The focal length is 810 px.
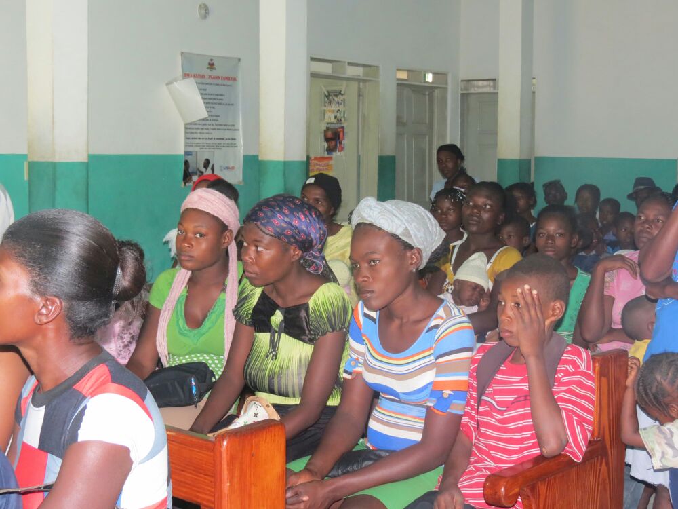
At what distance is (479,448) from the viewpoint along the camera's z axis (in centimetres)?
234

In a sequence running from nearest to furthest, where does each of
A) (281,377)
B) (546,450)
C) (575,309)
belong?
(546,450)
(281,377)
(575,309)

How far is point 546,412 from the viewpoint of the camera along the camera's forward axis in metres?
2.14

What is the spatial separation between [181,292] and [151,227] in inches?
170

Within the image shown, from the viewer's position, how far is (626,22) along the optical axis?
895cm

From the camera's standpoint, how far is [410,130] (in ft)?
33.1

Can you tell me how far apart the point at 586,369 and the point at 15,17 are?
18.8ft

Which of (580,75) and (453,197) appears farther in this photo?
(580,75)

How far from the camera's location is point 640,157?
8852 mm

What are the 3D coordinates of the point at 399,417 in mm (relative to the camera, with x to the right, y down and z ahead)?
(186, 499, 2475)

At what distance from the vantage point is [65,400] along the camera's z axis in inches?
57.1

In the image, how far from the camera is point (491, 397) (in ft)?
7.66

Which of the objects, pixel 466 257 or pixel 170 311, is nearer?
pixel 170 311

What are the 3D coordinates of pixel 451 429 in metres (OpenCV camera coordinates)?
(0.32, 0.50, 2.31)

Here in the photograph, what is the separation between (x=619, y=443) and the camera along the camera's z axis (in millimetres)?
2320

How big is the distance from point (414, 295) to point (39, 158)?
434 centimetres

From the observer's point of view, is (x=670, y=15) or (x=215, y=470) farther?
(x=670, y=15)

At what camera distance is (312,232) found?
9.32 ft

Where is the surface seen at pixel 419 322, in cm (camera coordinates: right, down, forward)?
(24, 21, 246)

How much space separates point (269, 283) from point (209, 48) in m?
5.46

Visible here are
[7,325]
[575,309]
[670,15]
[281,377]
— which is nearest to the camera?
[7,325]

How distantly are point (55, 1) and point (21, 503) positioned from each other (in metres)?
5.04

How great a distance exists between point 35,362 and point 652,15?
8.73m
